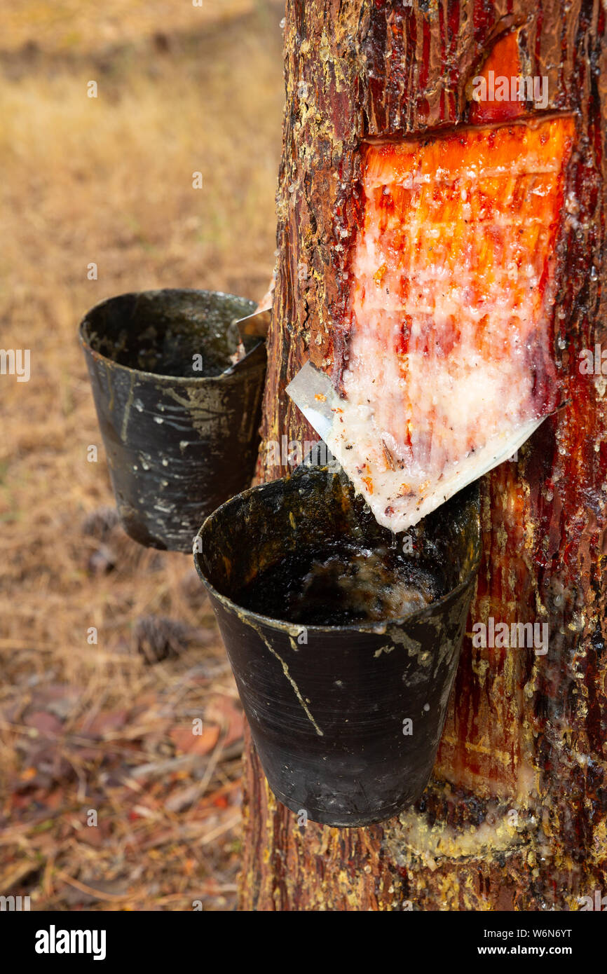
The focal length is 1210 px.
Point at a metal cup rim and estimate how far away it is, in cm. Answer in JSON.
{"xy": [330, 629], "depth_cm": 59.9}
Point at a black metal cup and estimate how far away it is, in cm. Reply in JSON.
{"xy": [349, 672], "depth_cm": 61.8}
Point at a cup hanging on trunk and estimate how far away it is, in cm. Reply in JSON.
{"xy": [174, 405], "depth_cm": 82.3}
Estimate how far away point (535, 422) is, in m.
0.67
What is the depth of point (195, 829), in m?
1.16
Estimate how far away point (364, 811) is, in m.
0.68
